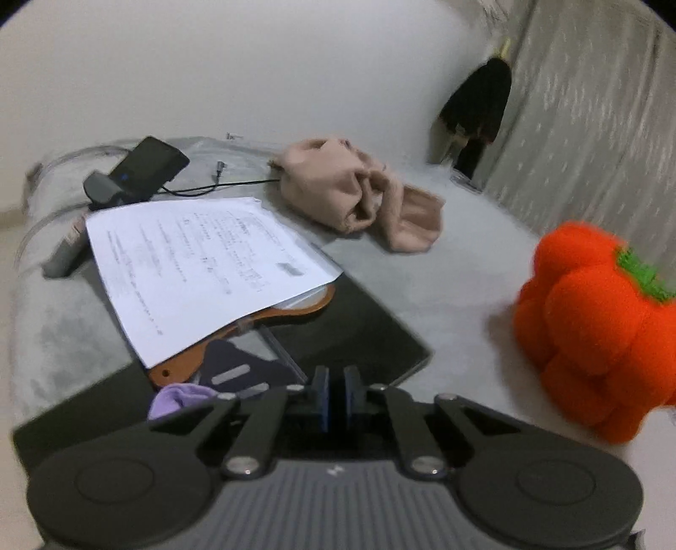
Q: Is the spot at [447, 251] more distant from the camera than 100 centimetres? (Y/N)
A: N
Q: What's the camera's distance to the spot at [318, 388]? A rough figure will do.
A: About 11 centimetres from the camera.
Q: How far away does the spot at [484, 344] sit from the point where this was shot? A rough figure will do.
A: Maybe 42 centimetres.
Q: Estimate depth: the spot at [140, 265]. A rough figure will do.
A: I'd estimate 29 centimetres.
